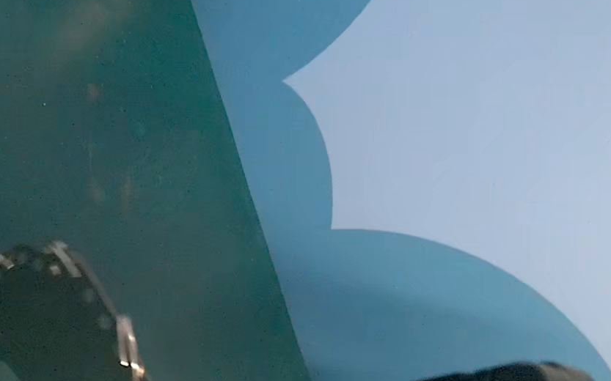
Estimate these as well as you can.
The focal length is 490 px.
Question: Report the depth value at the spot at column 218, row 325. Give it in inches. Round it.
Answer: Depth: 21 inches.

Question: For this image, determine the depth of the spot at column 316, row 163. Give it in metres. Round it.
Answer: Somewhere near 0.77 metres.

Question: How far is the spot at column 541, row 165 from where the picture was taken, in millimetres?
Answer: Approximately 701 millimetres.

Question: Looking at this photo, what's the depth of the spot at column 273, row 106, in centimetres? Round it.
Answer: 78 centimetres.

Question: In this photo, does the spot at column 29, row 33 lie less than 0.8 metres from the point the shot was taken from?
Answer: Yes.

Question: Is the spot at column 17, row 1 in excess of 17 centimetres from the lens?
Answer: Yes.

